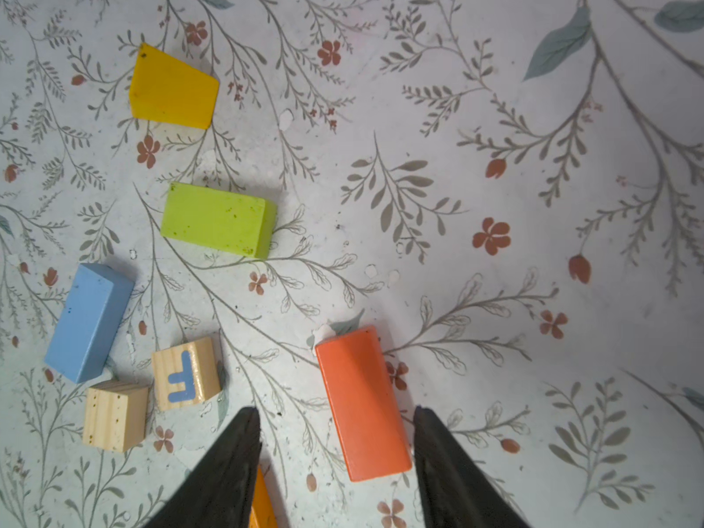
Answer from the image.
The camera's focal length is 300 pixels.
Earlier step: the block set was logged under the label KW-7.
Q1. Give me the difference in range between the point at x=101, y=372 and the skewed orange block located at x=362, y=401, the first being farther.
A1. 4.0 centimeters.

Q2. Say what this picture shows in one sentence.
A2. A gripper's dark fingers are poised above a floral-patterned surface with a handful of blocks on it.

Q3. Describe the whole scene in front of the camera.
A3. Several coloured and plain wooden-looking blocks are scattered over a pale surface patterned with leafy vines and small reddish flowers. Most of them are on the left side, while the right side holds only the printed pattern. Two dark gripper fingers reach in from the bottom edge.

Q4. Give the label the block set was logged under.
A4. KW-7

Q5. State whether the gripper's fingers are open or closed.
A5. Open

